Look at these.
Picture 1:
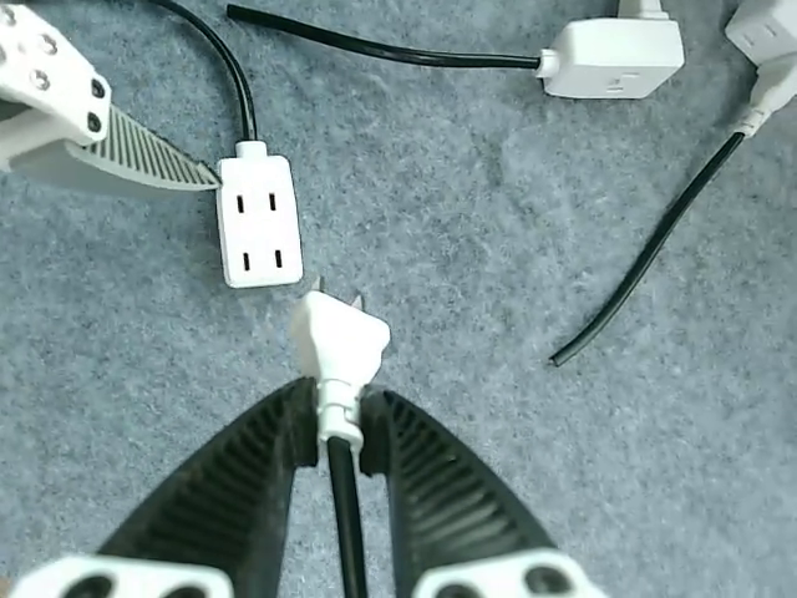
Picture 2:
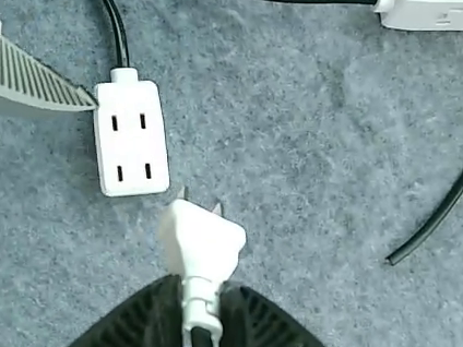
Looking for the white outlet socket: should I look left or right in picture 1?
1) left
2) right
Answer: 1
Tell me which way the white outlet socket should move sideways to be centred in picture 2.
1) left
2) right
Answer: 2
